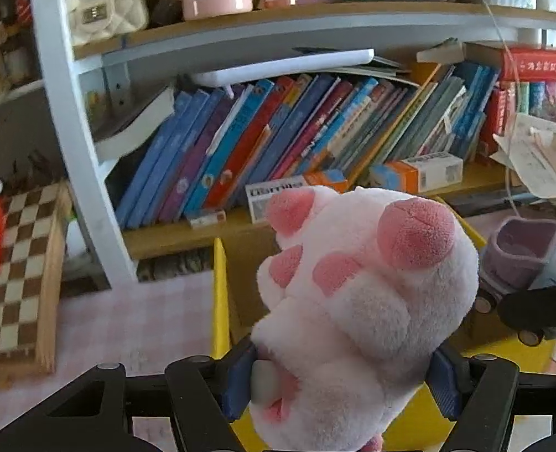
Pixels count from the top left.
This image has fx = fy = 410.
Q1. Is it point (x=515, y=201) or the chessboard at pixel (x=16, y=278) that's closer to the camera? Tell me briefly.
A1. The chessboard at pixel (x=16, y=278), by the look of it.

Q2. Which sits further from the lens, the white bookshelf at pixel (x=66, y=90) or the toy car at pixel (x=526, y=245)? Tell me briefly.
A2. Farther: the white bookshelf

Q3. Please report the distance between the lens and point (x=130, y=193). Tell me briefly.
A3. Around 60.0 cm.

